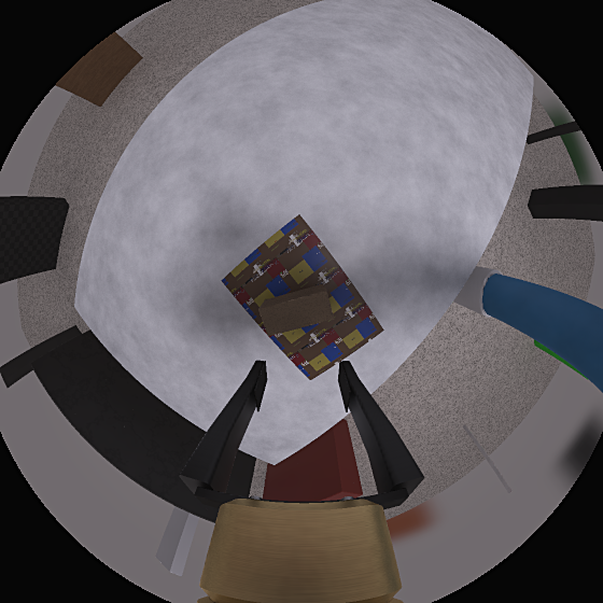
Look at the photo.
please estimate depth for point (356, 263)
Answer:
26.7 cm
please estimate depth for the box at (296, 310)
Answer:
22.4 cm
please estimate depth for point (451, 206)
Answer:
24.0 cm
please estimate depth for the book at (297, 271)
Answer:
25.6 cm
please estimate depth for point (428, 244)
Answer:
25.8 cm
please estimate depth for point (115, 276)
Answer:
27.1 cm
